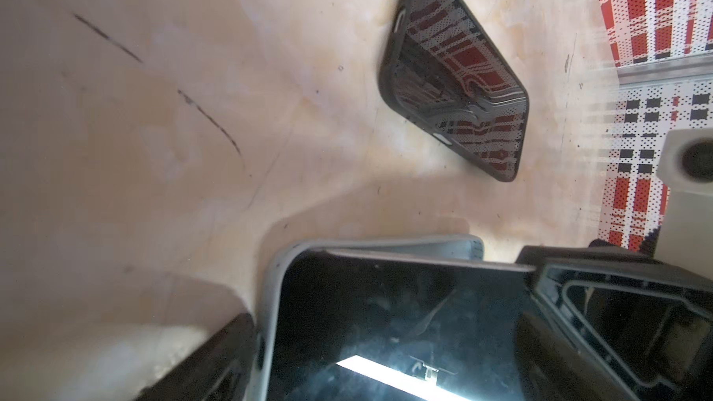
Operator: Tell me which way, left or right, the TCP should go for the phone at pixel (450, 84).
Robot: right
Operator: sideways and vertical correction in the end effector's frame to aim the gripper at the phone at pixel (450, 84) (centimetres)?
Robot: right by 4, up by 6
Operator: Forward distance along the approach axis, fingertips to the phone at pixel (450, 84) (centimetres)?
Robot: 10
